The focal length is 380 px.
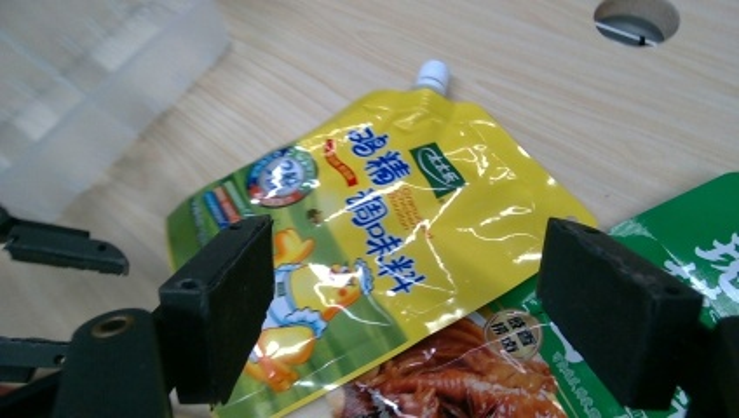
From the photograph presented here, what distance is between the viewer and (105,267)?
0.151 metres

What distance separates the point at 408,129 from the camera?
8.53 inches

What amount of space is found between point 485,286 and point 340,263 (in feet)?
0.231

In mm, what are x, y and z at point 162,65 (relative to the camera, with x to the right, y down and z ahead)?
(-138, -98, 253)

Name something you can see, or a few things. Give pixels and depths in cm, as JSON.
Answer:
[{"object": "red packet", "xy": [426, 384], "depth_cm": 16.9}, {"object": "pouch", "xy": [410, 190], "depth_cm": 20.1}, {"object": "green packet", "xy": [687, 253], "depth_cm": 17.6}]

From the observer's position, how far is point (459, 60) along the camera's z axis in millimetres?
254

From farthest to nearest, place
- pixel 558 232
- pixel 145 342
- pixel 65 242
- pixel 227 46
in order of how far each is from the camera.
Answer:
pixel 227 46 > pixel 65 242 > pixel 558 232 > pixel 145 342

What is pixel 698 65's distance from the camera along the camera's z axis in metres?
0.223

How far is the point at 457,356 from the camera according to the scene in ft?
0.570

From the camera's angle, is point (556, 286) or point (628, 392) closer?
point (628, 392)

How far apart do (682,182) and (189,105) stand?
1.039 feet

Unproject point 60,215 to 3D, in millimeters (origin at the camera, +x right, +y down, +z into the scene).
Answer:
(-204, 3, 248)

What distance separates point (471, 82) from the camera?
24.5cm

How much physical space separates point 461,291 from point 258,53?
234 millimetres

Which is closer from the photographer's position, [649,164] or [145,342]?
[145,342]

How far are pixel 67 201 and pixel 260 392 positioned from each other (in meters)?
0.188

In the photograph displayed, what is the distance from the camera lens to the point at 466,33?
0.861 feet

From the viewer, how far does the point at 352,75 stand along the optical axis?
0.265 meters
